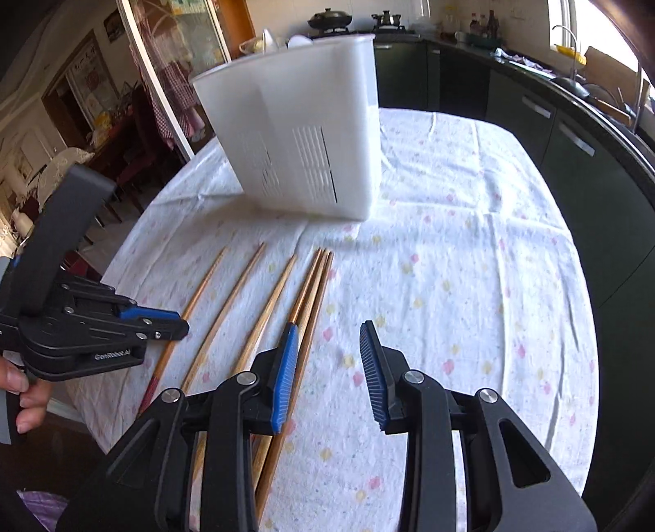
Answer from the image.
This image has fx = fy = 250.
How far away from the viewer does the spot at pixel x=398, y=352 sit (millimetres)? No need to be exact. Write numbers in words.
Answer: Ninety-five millimetres.
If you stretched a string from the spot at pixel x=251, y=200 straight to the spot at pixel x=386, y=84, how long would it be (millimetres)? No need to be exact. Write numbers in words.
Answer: One thousand six hundred seventy-eight millimetres.
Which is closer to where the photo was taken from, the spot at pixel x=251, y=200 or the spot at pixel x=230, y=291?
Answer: The spot at pixel x=230, y=291.
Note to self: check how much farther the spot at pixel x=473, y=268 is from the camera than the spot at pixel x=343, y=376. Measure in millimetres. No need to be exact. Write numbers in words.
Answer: Twenty-five millimetres.
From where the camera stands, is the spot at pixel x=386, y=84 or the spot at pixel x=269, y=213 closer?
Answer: The spot at pixel x=269, y=213.
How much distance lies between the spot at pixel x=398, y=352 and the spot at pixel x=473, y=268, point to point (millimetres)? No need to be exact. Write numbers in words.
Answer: One hundred twenty-nine millimetres.
